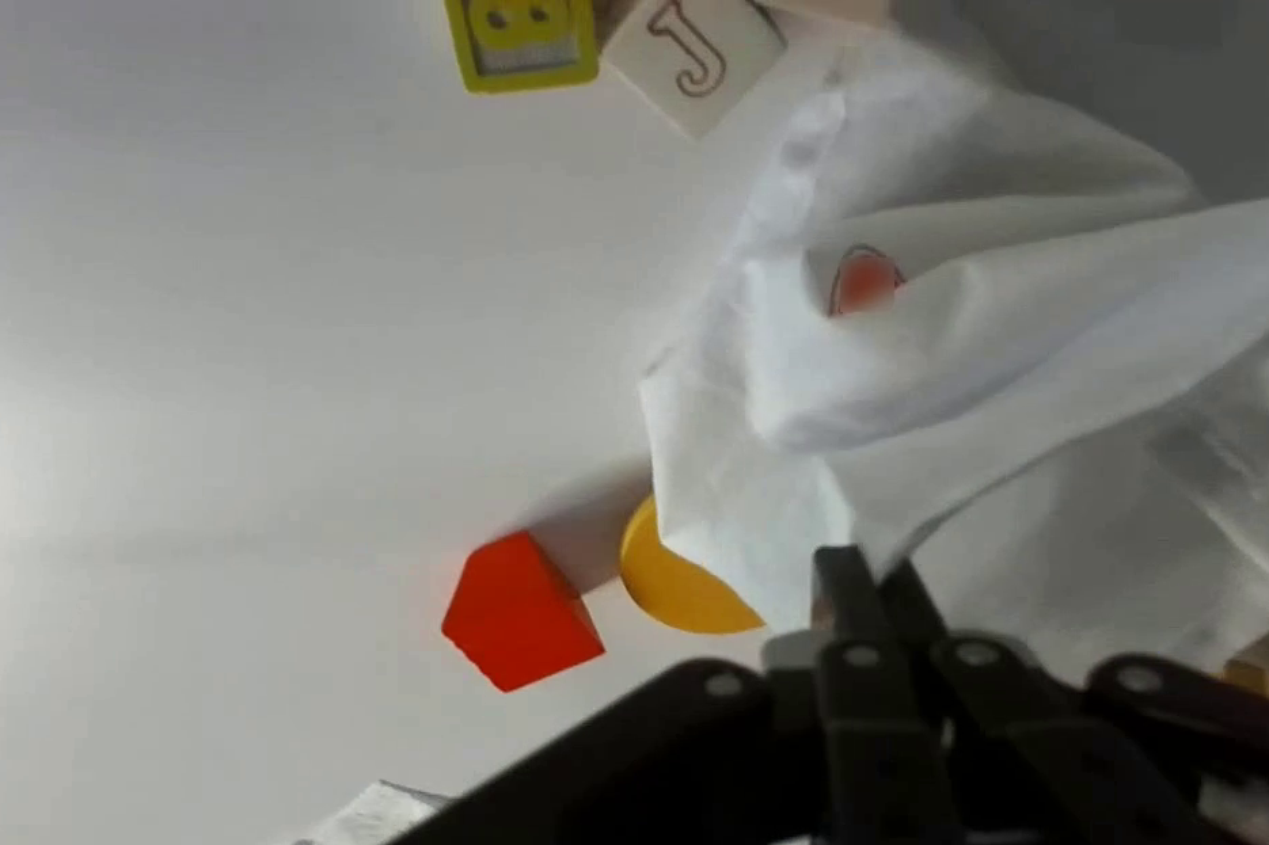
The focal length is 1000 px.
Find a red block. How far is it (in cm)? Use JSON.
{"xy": [520, 628], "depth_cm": 32.9}
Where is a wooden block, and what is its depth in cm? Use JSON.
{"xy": [695, 49], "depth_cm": 21.5}
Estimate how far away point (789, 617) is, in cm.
21.5
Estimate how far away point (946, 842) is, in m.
0.086
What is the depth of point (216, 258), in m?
0.267
